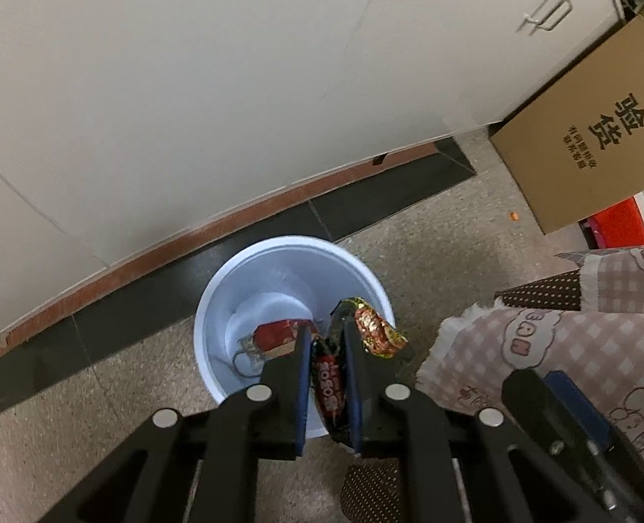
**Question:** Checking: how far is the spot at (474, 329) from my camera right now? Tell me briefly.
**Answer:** About 31.2 centimeters.

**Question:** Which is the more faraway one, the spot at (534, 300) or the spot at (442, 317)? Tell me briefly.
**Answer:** The spot at (442, 317), I'd say.

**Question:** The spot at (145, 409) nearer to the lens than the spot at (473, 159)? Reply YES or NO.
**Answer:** YES

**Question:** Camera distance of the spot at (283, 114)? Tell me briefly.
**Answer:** Around 35.9 centimeters.

